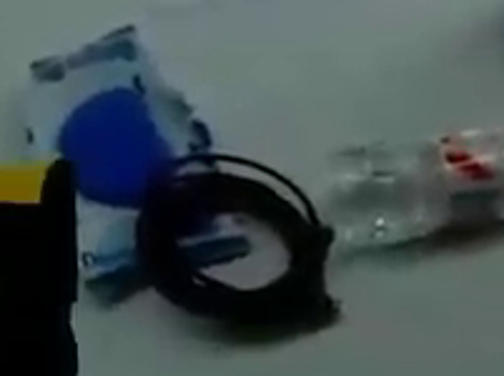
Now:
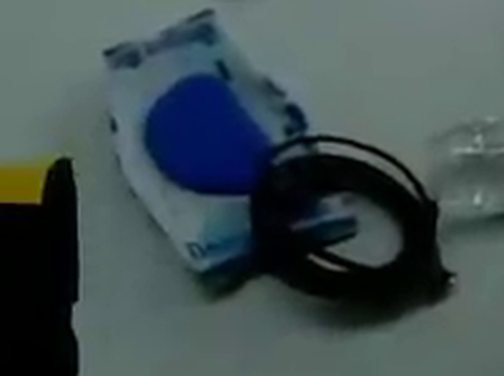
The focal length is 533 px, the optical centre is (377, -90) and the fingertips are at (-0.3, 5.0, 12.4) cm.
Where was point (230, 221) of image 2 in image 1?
[123, 233]
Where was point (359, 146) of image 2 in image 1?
[257, 166]
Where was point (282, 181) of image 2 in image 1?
[174, 198]
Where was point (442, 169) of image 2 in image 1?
[333, 194]
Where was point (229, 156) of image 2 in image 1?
[135, 170]
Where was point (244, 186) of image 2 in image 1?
[140, 200]
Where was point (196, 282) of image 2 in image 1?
[91, 290]
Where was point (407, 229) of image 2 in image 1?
[296, 253]
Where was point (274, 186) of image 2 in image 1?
[164, 203]
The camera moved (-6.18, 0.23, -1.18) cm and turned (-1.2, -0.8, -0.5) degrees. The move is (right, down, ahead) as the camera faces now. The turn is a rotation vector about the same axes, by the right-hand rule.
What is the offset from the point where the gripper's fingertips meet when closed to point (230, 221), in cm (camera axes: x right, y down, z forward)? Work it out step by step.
In image 1: (123, 233)
Lens distortion: too large to triangulate
Depth ≈ 27.8 cm
Right of the camera ≈ -9.0 cm
Down from the camera ≈ 19.1 cm
From the fingertips = (right, down, depth) - fingertips = (-9.0, 19.1, 27.8) - (-0.3, 5.0, 12.4) = (-8.7, 14.1, 15.4) cm
Between the fingers? no
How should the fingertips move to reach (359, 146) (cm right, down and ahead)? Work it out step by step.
In image 1: (257, 166)
Lens distortion: too large to triangulate
Depth ≈ 31.8 cm
Right of the camera ≈ -1.1 cm
Down from the camera ≈ 15.2 cm
From the fingertips = (right, down, depth) - fingertips = (-1.1, 15.2, 31.8) - (-0.3, 5.0, 12.4) = (-0.8, 10.2, 19.4) cm
Between the fingers? no
